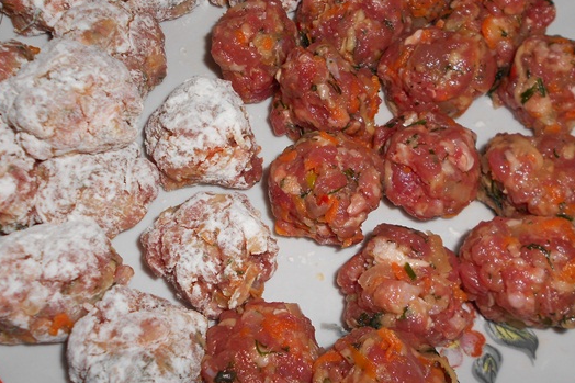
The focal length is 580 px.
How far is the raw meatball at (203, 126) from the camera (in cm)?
20.9
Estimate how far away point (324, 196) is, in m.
0.183
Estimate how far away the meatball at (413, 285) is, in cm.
17.9
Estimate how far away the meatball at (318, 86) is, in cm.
21.4
